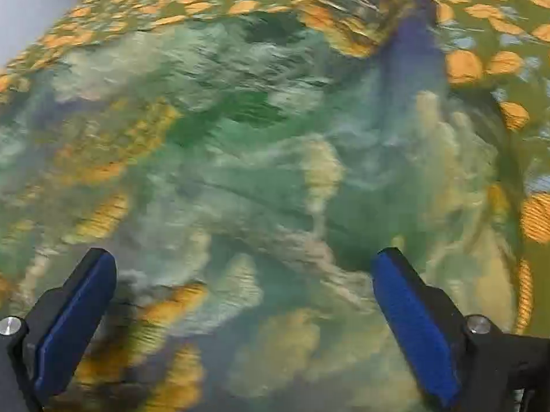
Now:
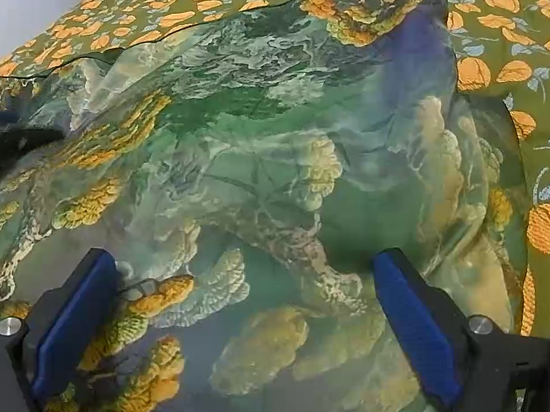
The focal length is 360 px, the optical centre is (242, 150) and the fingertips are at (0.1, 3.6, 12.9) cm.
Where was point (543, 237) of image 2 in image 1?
[537, 227]
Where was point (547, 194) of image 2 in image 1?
[540, 185]
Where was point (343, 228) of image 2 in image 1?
[346, 229]
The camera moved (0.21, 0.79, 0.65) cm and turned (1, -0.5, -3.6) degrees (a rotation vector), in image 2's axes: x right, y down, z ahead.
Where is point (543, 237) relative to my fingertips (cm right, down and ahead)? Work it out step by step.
Match in image 1: (537, 227)
Lens distortion: too large to triangulate
Depth ~ 11.6 cm
Right of the camera ~ 13.6 cm
Down from the camera ~ 3.9 cm
From the fingertips = (right, down, depth) - fingertips = (13.6, 3.9, 11.6) - (0.1, 3.6, 12.9) = (13.5, 0.3, -1.3) cm
Between the fingers? no
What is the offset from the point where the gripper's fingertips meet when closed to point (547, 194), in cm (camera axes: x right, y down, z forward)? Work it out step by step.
Match in image 1: (540, 185)
Lens distortion: too large to triangulate
Depth ~ 13.1 cm
Right of the camera ~ 15.4 cm
Down from the camera ~ 2.2 cm
From the fingertips = (right, down, depth) - fingertips = (15.4, 2.2, 13.1) - (0.1, 3.6, 12.9) = (15.3, -1.4, 0.2) cm
Between the fingers? no
